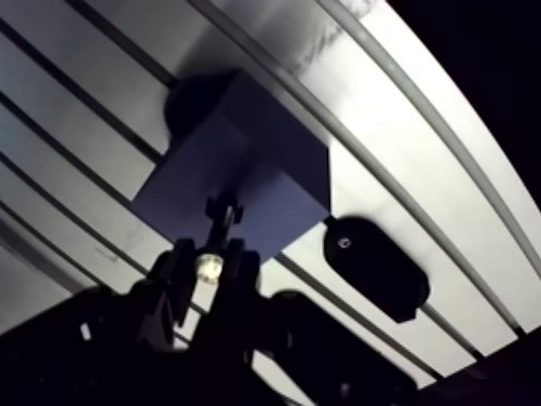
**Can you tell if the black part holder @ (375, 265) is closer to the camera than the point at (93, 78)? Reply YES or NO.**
NO

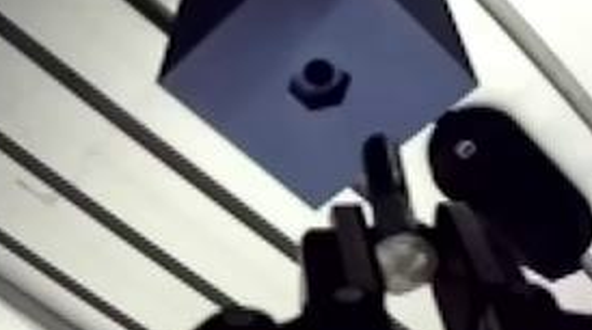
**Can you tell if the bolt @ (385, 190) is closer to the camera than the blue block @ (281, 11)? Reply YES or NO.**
YES

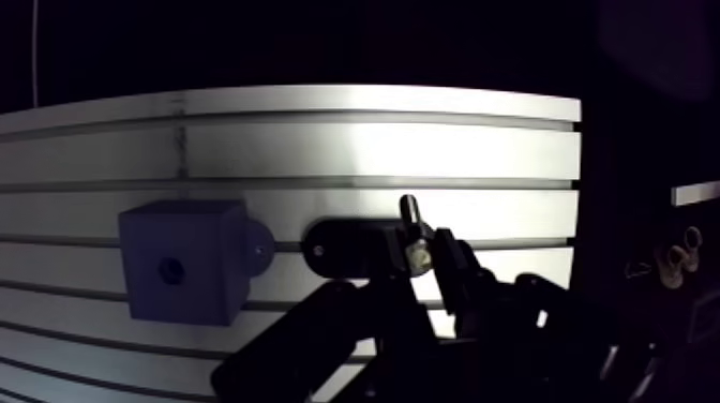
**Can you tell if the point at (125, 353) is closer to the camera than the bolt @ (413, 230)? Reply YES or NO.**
NO

